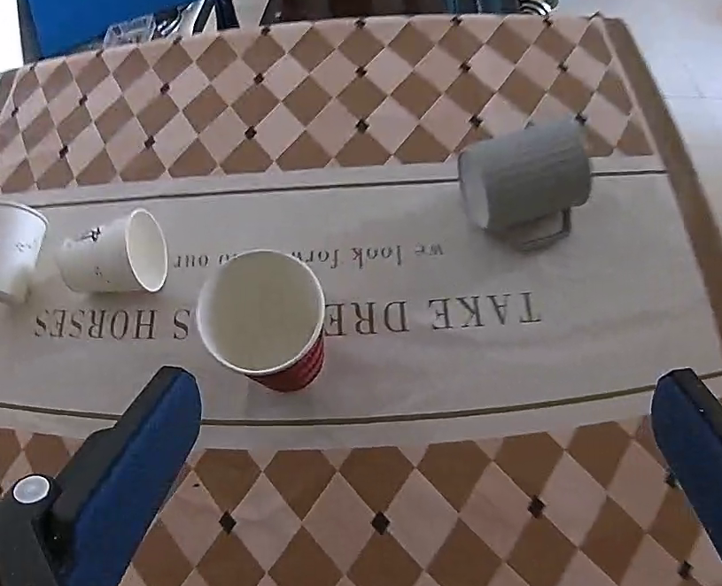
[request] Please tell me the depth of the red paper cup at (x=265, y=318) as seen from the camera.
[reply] 392 millimetres
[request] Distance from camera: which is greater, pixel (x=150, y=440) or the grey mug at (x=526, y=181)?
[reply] the grey mug at (x=526, y=181)
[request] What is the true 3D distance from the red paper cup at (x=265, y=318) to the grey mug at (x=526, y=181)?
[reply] 239 millimetres
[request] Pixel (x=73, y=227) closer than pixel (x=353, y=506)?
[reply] no
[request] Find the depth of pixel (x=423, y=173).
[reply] 531 millimetres
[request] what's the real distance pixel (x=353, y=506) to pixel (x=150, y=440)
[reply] 338 millimetres
